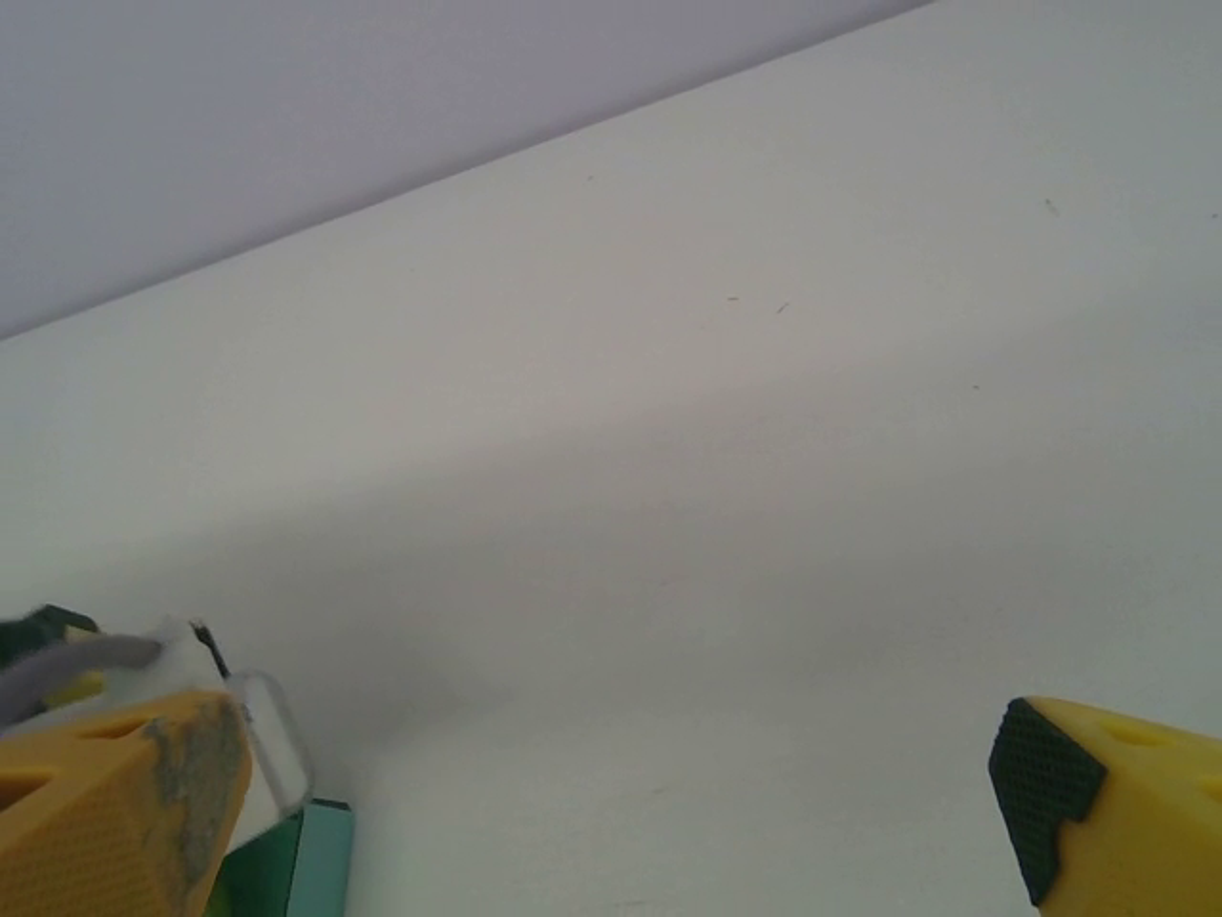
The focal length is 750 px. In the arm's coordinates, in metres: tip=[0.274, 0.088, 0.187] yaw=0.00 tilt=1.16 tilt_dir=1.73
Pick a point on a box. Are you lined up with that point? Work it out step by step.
Box: at (308, 862)
Spot straight below the gripper: below the image
Error right in the image ≈ -0.168 m
Error up in the image ≈ 0.021 m
Image right, in the arm's axes = (cos(yaw), sin(yaw)) = (cos(0.00), sin(0.00)) = (1.000, 0.000)
Image up, in the arm's axes = (-sin(yaw), cos(yaw)) = (0.000, 1.000)
Move = error right × image right + error up × image up = -0.168 × (1.000, 0.000) + 0.021 × (0.000, 1.000) = (-0.168, 0.021) m
New position = tip + move = (0.274, 0.088) + (-0.168, 0.021) = (0.106, 0.109) m
Length of the move = √((-0.168)² + 0.021²) = 0.169 m
Lined up (within 0.02 m)? 0.169 ≥ 0.02, so no
